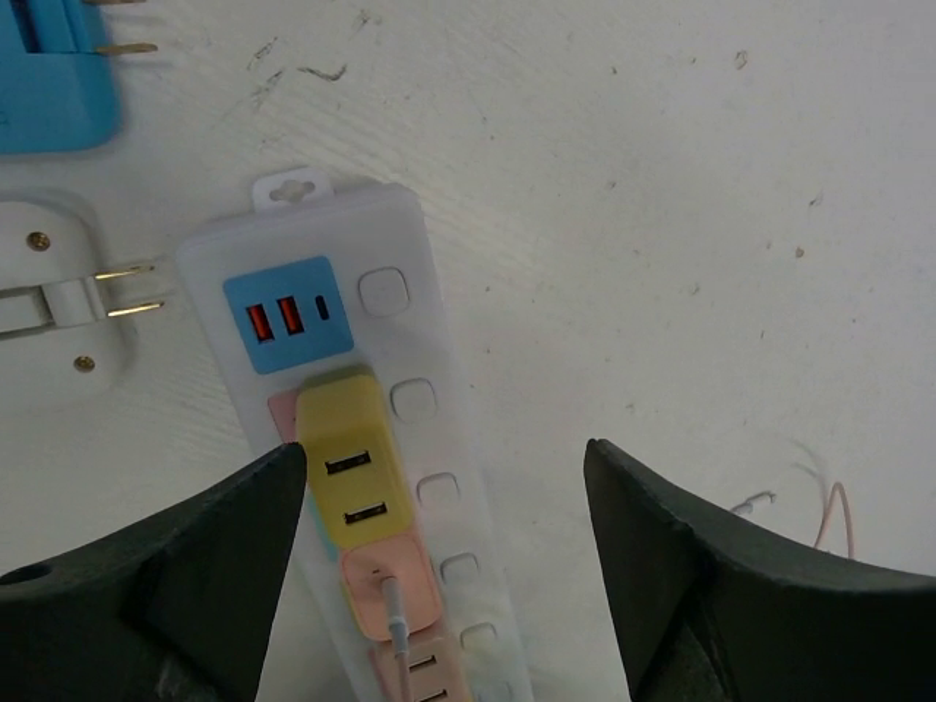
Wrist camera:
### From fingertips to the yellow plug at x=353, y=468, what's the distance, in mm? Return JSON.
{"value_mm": 35}

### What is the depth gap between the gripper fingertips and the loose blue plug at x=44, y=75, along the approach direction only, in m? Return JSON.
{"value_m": 0.083}

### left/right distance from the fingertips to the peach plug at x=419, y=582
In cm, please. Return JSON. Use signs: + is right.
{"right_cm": -1.2}

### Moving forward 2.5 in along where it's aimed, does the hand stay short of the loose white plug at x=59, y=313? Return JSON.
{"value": false}

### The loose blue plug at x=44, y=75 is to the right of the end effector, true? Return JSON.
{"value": false}

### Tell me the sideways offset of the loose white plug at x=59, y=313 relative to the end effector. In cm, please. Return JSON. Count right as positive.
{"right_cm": -12.3}

